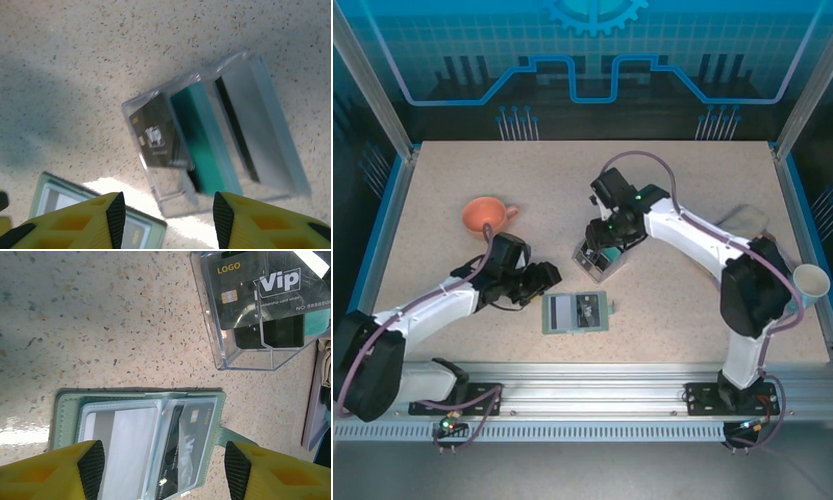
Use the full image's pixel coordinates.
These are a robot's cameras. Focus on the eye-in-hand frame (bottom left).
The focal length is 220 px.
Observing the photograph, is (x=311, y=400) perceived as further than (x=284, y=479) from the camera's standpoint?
Yes

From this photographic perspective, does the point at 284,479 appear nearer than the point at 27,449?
Yes

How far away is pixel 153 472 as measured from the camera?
17.9 centimetres

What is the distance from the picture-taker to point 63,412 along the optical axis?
125 millimetres

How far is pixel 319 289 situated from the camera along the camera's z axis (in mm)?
152

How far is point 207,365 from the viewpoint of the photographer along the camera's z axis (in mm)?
199

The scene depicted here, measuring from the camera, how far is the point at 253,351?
0.240 metres

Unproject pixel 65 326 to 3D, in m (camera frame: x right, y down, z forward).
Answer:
(-0.053, -0.026, 0.115)

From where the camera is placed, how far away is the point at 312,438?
50.2 centimetres

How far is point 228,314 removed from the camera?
0.572 feet

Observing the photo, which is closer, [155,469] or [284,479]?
[284,479]

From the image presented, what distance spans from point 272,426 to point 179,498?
19.4 cm

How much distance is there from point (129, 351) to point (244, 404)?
0.177 meters

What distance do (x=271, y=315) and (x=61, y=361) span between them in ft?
0.499

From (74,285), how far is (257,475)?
0.381 ft

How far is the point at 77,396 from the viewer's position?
12.8cm

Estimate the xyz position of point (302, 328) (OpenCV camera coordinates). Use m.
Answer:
(0.108, -0.037, 0.174)
